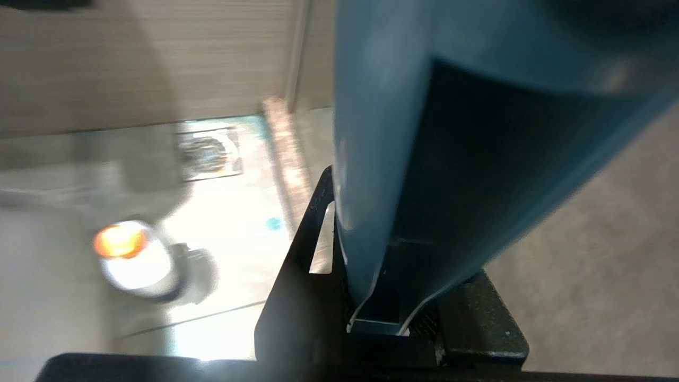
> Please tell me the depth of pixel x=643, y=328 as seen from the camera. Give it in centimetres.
Approx. 69.5 cm.
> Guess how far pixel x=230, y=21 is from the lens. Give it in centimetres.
Approx. 45.8 cm.
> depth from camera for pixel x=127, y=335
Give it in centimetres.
Approx. 49.9 cm.
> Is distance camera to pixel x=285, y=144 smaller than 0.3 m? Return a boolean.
False
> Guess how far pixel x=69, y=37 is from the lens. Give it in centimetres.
Approx. 42.0 cm.
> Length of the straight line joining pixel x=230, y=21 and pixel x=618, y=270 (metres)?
Approx. 0.906 m.
